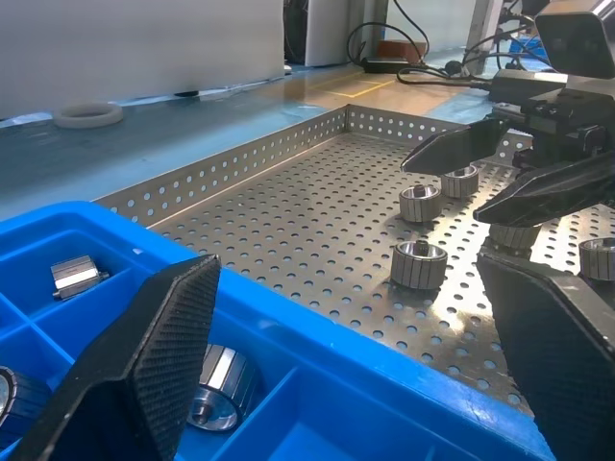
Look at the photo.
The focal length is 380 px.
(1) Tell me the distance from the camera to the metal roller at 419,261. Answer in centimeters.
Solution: approx. 25.0 centimeters
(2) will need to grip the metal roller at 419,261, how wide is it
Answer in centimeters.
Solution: approx. 3.6 centimeters
